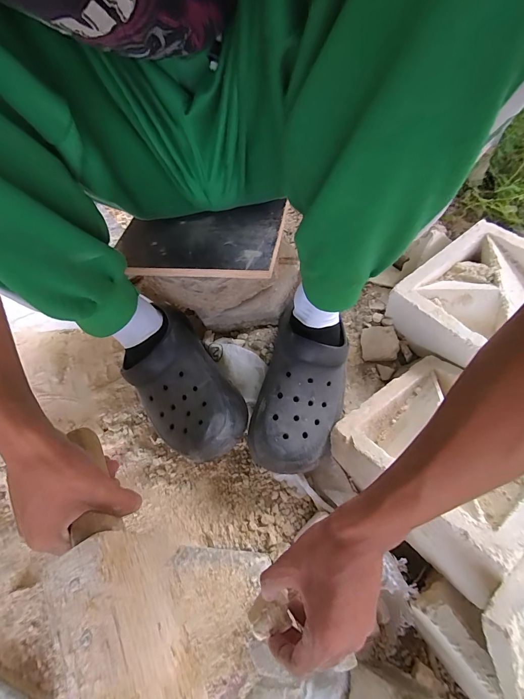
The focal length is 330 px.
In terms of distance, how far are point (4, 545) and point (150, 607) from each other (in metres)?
0.26

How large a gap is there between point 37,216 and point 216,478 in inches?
14.21

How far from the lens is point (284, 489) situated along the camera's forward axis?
1.431 ft

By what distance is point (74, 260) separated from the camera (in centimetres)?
26.9

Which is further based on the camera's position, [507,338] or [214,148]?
[214,148]

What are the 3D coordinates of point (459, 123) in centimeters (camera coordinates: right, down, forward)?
(9.4, -10.7, 15.5)

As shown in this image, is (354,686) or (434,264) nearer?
(354,686)

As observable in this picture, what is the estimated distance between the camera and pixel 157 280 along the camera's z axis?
0.49 meters

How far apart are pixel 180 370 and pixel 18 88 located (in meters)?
0.31

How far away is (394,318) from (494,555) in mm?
328

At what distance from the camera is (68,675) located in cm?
20.2

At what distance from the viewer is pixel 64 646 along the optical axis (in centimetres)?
20.9

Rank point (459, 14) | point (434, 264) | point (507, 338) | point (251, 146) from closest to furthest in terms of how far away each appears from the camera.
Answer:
1. point (459, 14)
2. point (507, 338)
3. point (251, 146)
4. point (434, 264)

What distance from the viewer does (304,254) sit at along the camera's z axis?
0.31 m

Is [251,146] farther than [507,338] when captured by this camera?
Yes

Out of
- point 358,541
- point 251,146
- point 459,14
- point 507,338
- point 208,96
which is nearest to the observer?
point 459,14

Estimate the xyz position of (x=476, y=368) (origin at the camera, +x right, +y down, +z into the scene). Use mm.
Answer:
(142, 13, 215)

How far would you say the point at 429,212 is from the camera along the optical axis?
0.716ft

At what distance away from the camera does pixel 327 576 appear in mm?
254

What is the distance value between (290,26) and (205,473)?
447mm

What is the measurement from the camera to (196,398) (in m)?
0.42

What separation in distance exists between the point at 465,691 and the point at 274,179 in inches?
23.27

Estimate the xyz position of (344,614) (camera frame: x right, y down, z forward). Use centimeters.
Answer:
(6.1, 19.9, 24.4)
